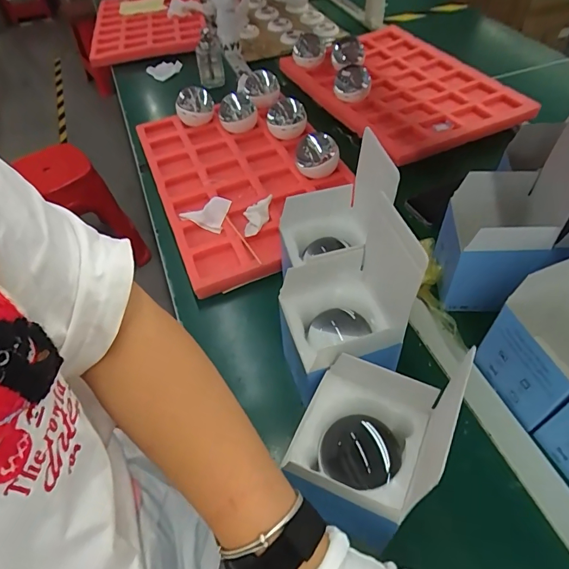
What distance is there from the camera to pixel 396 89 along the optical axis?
0.97 metres

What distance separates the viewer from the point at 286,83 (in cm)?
105.9

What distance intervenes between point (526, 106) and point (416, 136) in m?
0.25

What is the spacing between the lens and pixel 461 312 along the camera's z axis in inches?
24.10

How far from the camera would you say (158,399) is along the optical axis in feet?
0.93

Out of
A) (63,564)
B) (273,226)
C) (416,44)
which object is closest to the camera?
(63,564)

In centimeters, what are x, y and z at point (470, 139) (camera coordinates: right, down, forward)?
(36.8, -28.7, 84.4)

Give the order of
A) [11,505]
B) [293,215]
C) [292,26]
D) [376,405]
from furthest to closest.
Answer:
[292,26]
[293,215]
[376,405]
[11,505]

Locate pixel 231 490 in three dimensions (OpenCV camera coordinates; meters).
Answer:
(-0.033, 0.129, 0.268)

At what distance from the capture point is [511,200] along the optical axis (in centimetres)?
59.8

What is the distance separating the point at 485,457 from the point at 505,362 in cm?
10.9

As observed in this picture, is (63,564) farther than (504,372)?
No

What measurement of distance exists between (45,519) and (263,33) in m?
1.41

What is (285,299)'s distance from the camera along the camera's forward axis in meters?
0.47

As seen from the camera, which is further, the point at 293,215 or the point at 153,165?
the point at 153,165

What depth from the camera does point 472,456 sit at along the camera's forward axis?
0.48 metres

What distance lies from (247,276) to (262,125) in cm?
38.8

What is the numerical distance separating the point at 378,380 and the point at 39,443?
0.28 metres

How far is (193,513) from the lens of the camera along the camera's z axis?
0.41 m

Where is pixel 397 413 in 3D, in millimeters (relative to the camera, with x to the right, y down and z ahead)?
(105, 119, 396)

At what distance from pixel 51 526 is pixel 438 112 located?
93.3 cm

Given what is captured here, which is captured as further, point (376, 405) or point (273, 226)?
point (273, 226)

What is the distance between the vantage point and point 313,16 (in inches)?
50.62
